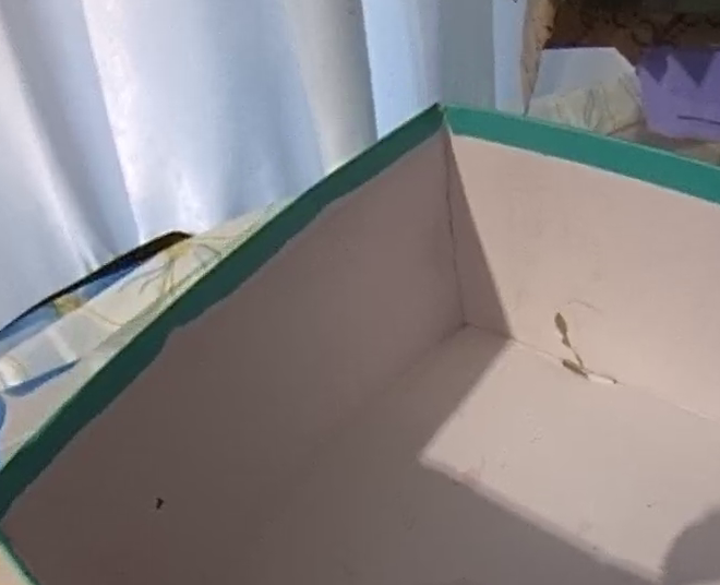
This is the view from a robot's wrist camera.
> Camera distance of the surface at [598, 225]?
10.8 inches
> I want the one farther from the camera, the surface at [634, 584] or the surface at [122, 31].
the surface at [122, 31]
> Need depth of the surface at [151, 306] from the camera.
15.4 inches
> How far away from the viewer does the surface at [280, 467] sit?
11.1 inches
